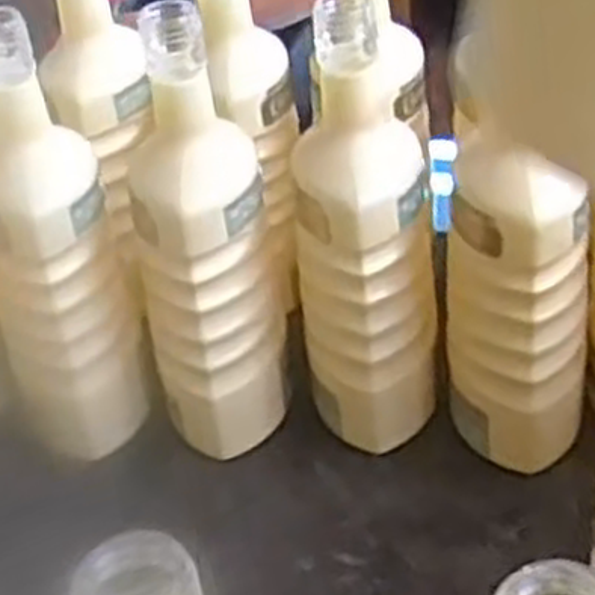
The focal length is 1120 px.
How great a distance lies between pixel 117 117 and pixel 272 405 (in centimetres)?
19.8

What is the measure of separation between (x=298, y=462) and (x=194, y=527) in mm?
72

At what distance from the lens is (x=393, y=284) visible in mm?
589

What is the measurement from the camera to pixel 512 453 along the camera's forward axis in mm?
610

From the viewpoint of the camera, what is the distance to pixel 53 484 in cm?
65.6

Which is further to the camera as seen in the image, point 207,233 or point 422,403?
point 422,403

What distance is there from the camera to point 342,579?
58.4cm

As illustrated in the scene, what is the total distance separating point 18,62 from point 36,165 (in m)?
0.052

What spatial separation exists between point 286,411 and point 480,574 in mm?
152

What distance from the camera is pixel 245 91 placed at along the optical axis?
0.655m

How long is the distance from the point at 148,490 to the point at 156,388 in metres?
0.059

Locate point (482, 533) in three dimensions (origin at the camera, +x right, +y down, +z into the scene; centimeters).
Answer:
(9.8, 12.4, 59.4)

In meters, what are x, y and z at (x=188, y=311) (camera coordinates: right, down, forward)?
(-0.057, 0.007, 0.595)

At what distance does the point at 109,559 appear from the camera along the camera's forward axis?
0.908 feet

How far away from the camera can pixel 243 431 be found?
0.646 meters

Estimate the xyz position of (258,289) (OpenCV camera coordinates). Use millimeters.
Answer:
(-21, -5, 611)

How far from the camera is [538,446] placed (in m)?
0.600

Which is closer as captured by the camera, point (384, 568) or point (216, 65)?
point (384, 568)

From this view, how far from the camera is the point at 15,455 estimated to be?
2.217 ft

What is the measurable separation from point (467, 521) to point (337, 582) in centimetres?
7.7
